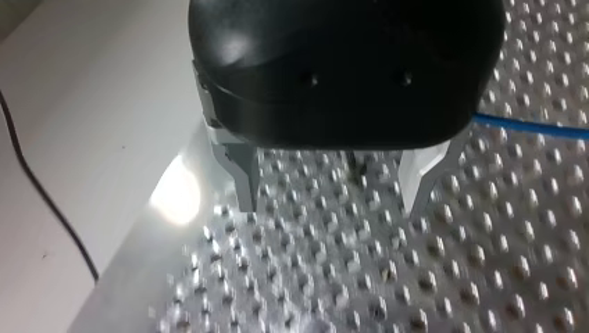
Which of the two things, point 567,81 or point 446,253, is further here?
point 567,81

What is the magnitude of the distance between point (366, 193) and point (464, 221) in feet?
0.185

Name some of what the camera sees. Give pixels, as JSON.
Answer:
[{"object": "blue cable", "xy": [531, 126]}]

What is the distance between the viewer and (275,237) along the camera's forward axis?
0.823 feet

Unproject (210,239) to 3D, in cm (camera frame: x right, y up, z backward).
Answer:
(-5.5, -3.7, -26.2)

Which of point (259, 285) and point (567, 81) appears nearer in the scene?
point (259, 285)

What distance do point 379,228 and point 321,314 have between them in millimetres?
57

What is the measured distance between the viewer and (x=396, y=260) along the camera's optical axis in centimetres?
22.4

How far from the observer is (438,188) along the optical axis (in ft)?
0.790

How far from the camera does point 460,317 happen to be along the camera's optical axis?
0.661 ft

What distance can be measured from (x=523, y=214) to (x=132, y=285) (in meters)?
0.226

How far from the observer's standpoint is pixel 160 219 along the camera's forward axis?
28.2cm

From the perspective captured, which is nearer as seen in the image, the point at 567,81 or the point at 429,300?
the point at 429,300

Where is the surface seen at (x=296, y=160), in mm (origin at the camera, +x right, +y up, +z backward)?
(-2, 13, -281)

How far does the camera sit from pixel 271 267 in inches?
9.47

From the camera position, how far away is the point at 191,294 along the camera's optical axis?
0.800ft

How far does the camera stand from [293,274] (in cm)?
23.5

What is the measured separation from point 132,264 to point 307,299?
0.118 meters
